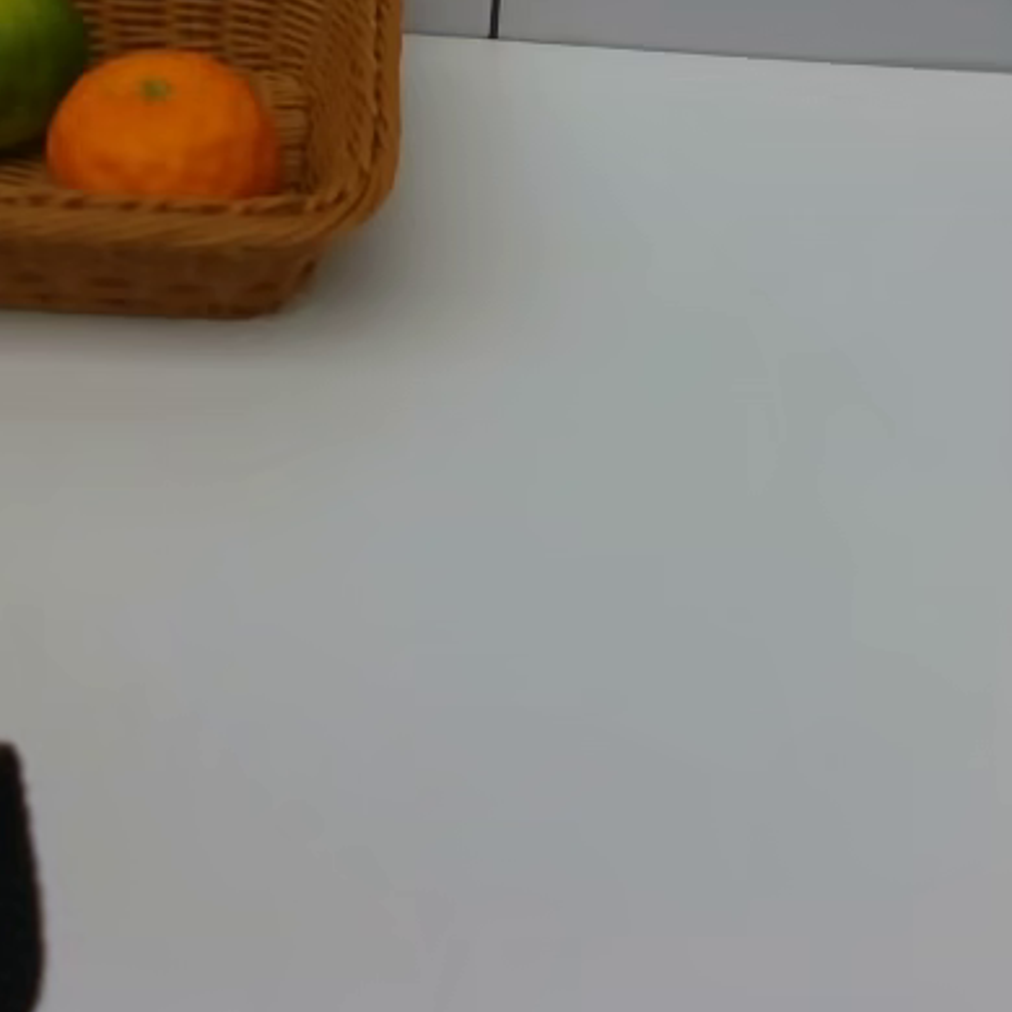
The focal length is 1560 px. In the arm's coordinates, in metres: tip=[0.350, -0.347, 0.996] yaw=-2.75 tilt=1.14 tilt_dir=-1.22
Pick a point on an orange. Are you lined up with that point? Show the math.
Orange: at (162, 128)
Where the gripper would land if it went straight down: below the image
Gap right in the image ≈ -0.120 m
Gap up in the image ≈ 0.355 m
Image right, in the arm's axes = (cos(yaw), sin(yaw)) = (cos(-2.75), sin(-2.75)) = (-0.924, -0.382)
Image up, in the arm's axes = (-sin(yaw), cos(yaw)) = (0.382, -0.924)
Move = gap right · image right + gap up · image up = -0.120 · (-0.924, -0.382) + 0.355 · (0.382, -0.924) = (0.246, -0.282) m
Target = tip + move = (0.350, -0.347) + (0.246, -0.282) = (0.596, -0.629) m
Length of the move = √(0.246² + (-0.282)²) = 0.374 m
Lined up (within 0.02 m)? 0.374 ≥ 0.02, so no
